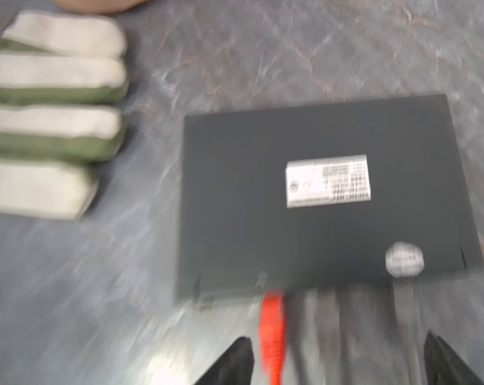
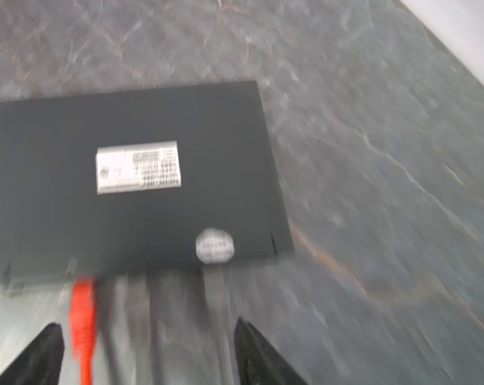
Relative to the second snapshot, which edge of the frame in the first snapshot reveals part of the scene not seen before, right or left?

Left.

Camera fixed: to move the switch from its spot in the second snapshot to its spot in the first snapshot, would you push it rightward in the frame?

Yes.

